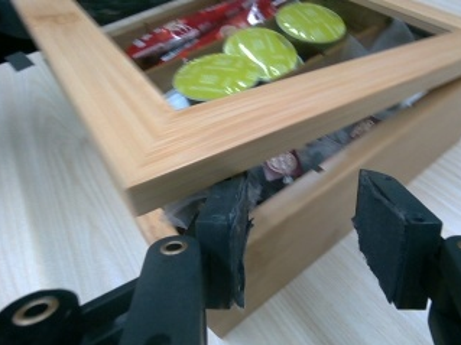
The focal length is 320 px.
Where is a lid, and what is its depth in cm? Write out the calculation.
Position in the image: (218, 75)
Endpoints: (176, 89), (253, 63)
Size in the image = sqrt((253 - 176)**2 + (89 - 63)**2) = 81 px
Actual size ~ 5.1 cm
Depth = focal length * actual size / size in the image = 320 * 5.1 / 81 = 20.1 cm
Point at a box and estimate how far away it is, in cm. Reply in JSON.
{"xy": [172, 150], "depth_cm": 8.7}
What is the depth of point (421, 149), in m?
0.20
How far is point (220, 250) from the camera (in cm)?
7.2
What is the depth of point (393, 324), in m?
0.17
